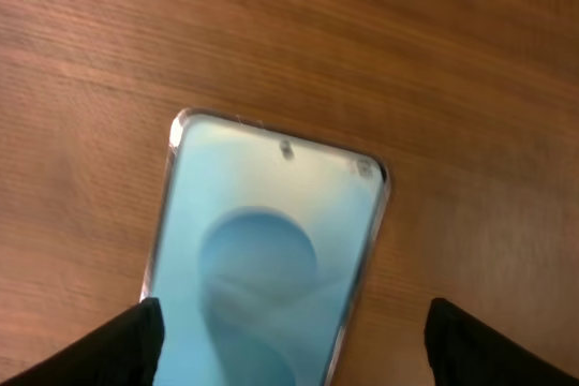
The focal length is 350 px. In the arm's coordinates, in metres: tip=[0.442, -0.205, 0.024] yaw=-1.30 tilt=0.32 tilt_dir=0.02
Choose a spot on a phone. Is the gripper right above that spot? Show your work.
Phone: at (266, 247)
Going straight down, the gripper lands at: (288, 272)
Offset right in the image ≈ -0.008 m
Offset up in the image ≈ 0.009 m
Image right, in the arm's axes = (cos(yaw), sin(yaw)) = (cos(-1.30), sin(-1.30)) = (0.267, -0.964)
Image up, in the arm's axes = (-sin(yaw), cos(yaw)) = (0.964, 0.267)
Move = offset right * image right + offset up * image up = -0.008 * (0.267, -0.964) + 0.009 * (0.964, 0.267) = (0.007, 0.010) m
Target = tip + move = (0.442, -0.205) + (0.007, 0.010) = (0.449, -0.195) m
Length of the move = sqrt(0.007^2 + 0.010^2) = 0.012 m
Lined up (within 0.02 m)? 0.012 < 0.02, so yes
